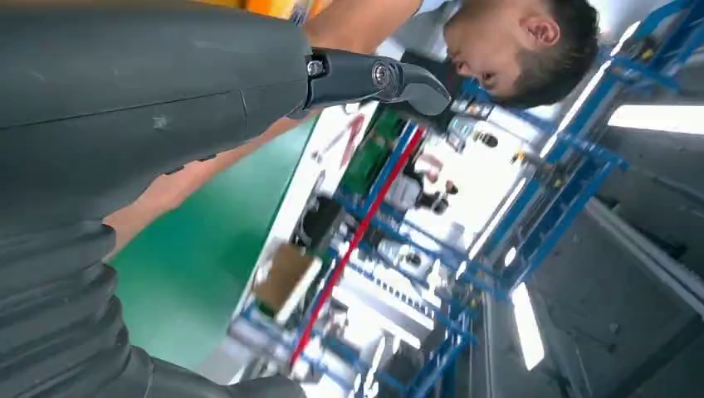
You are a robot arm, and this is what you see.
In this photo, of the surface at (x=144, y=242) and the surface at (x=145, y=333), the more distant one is the surface at (x=145, y=333).
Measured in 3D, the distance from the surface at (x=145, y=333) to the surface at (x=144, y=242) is 26 cm.
